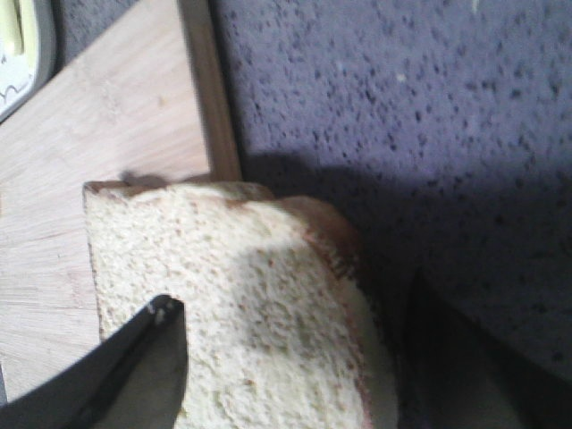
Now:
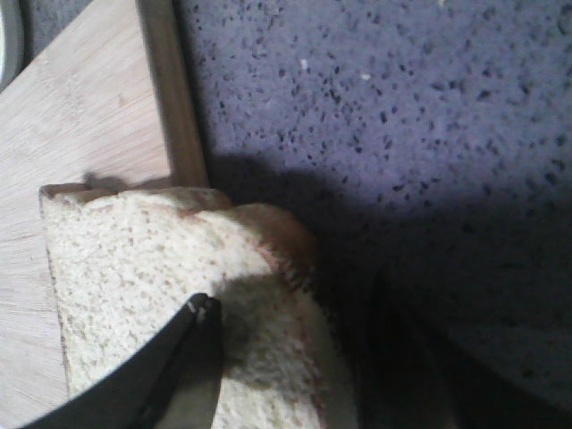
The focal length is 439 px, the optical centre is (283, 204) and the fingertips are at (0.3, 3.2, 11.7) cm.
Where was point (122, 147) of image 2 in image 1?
[160, 146]
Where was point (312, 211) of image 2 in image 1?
[346, 206]
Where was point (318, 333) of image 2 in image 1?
[363, 320]
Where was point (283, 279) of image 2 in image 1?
[329, 266]
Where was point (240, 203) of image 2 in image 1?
[283, 196]
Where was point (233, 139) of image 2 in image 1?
[268, 139]
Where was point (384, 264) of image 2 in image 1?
[418, 257]
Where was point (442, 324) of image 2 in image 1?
[475, 312]
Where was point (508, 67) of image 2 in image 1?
[539, 68]
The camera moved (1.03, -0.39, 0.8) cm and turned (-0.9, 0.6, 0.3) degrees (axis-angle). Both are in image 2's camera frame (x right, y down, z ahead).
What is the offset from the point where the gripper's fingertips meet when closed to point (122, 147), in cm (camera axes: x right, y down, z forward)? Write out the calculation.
Match in image 1: (160, 146)
Lens distortion: small
With the camera's turn undone = (160, 146) rotated by (0.9, -0.6, -0.3) degrees = (154, 139)
Disparity in x = 154 - 122 = 32 px
Pixels from centre = 154 - 283 = -129 px
Depth = (focal length * move right - pixels from centre * move ahead) / disparity = (439 * 1.03 - (-129) * 0.8) / 32 = (452.17 - (-103.2)) / 32 = 555.37 / 32 = 17.4 cm
Right of the camera = (x - centre x) * depth / focal length = (122 - 283) * 17.4 / 439 = -6.4 cm
Down from the camera = (y - centre y) * depth / focal length = (147 - 204) * 17.4 / 439 = -2.3 cm
From the fingertips = (right, down, depth) - fingertips = (-6.4, -2.3, 17.4) - (0.3, 3.2, 11.7) = (-6.7, -5.5, 5.7) cm
Would the fingertips close on that exact spot? no
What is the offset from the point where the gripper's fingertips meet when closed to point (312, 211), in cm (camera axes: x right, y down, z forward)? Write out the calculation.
Match in image 1: (346, 206)
Lens distortion: small
With the camera's turn undone = (346, 206) rotated by (0.9, -0.6, -0.3) degrees = (341, 199)
Disparity in x = 341 - 312 = 29 px
Pixels from centre = 341 - 283 = 58 px
Depth = (focal length * move right - pixels from centre * move ahead) / disparity = (439 * 1.03 - 58 * 0.8) / 29 = (452.17 - 46.4) / 29 = 405.77 / 29 = 14.0 cm
Right of the camera = (x - centre x) * depth / focal length = (312 - 283) * 14.0 / 439 = 0.9 cm
Down from the camera = (y - centre y) * depth / focal length = (211 - 204) * 14.0 / 439 = 0.2 cm
From the fingertips = (right, down, depth) - fingertips = (0.9, 0.2, 14.0) - (0.3, 3.2, 11.7) = (0.6, -3.0, 2.3) cm
Would the fingertips close on that exact spot? no
